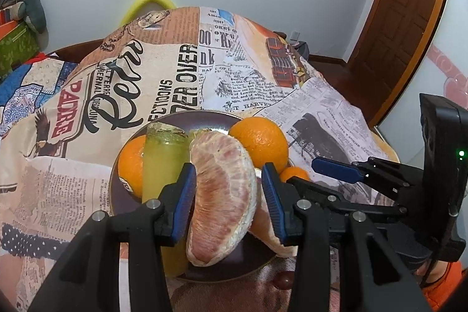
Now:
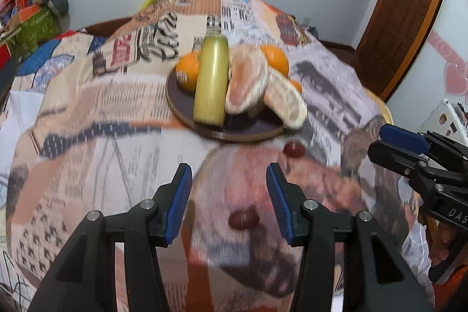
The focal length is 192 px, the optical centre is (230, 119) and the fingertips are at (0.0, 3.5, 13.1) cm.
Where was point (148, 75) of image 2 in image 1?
[89, 164]
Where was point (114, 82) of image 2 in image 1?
[52, 170]
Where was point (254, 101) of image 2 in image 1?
[230, 250]
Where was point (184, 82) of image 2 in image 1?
[130, 191]
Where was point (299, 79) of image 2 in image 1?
[299, 152]
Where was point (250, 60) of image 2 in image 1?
[225, 176]
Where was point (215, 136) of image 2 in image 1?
[178, 278]
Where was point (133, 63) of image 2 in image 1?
[75, 134]
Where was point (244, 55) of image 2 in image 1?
[216, 161]
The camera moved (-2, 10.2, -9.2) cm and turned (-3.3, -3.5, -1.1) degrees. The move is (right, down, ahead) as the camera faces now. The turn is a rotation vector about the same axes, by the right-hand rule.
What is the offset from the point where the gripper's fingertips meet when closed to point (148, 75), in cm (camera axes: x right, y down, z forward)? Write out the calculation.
Same point in image 1: (89, 164)
Lens distortion: too large to triangulate
Depth by eye ≈ 26.6 cm
Right of the camera ≈ -12.3 cm
Down from the camera ≈ -6.7 cm
From the fingertips = (right, down, depth) - fingertips = (-12.3, -6.7, 26.6) - (0.0, 3.5, 13.1) = (-12.3, -10.2, 13.5) cm
Between the fingers? no
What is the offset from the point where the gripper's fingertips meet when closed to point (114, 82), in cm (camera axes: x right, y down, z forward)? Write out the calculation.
Same point in image 1: (52, 170)
Lens distortion: too large to triangulate
Depth by eye ≈ 24.4 cm
Right of the camera ≈ -17.3 cm
Down from the camera ≈ -5.6 cm
From the fingertips = (right, down, depth) - fingertips = (-17.3, -5.6, 24.4) - (0.0, 3.5, 13.1) = (-17.3, -9.1, 11.3) cm
Between the fingers? no
